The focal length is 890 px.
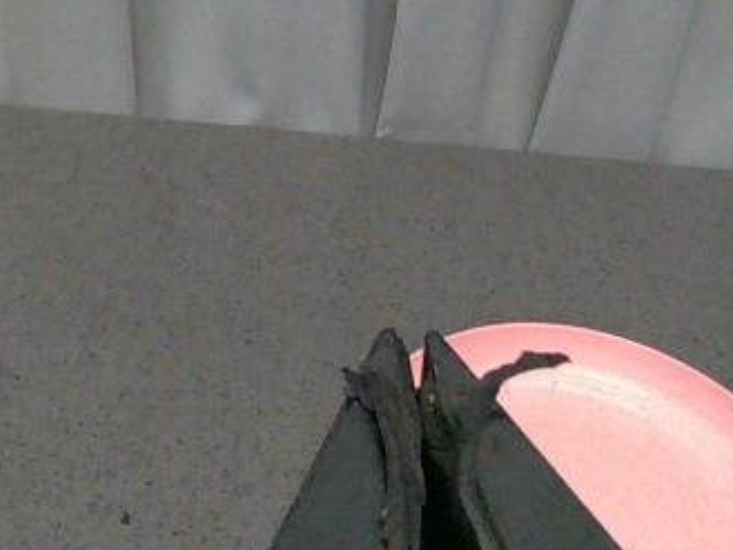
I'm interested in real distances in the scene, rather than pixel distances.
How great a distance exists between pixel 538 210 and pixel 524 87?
0.371 feet

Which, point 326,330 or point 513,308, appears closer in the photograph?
point 326,330

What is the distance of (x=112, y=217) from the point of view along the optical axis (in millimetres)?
619

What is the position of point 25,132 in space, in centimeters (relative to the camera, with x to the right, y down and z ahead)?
(-27.7, -11.6, 70.2)

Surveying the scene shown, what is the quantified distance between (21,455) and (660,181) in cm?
52.7

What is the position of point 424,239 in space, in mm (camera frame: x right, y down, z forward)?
(40, -26, 632)

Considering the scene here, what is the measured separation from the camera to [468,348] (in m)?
0.502

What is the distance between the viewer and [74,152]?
0.683 metres

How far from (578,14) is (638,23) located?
0.048 meters

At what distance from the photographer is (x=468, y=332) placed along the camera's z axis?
1.653 ft

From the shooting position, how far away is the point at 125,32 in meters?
0.698

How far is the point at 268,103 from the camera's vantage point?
2.412 feet

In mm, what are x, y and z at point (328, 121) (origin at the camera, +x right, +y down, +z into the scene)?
(-32, -130, 743)

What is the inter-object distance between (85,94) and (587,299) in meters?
0.440

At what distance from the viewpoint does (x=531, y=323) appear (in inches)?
20.25

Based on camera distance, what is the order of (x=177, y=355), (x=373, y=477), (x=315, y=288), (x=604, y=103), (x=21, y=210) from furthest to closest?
(x=604, y=103) > (x=21, y=210) > (x=315, y=288) > (x=177, y=355) > (x=373, y=477)

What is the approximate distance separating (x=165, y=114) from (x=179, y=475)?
39.1cm

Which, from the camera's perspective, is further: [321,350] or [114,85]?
[114,85]

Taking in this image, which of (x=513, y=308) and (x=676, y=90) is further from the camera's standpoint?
(x=676, y=90)

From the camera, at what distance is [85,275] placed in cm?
56.8

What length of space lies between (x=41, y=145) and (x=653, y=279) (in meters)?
0.471

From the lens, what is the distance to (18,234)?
59.3 cm

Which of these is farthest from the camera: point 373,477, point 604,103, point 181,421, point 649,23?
point 604,103
